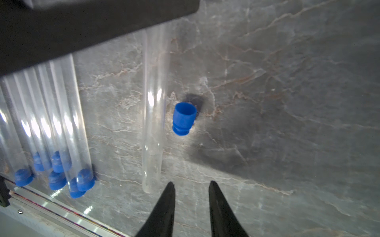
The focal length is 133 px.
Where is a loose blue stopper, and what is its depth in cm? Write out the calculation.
Position in the image: (183, 119)
Opposite edges: (173, 116), (194, 121)
Size in pixels = sqrt((194 - 173)**2 + (121 - 116)**2) = 22 px
True size ~ 1.5 cm
Distance from the camera = focal length * true size / size in pixels = 133 * 1.5 / 22 = 9.1 cm
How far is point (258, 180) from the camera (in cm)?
10.4
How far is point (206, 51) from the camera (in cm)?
8.4
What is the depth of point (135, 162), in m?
0.13
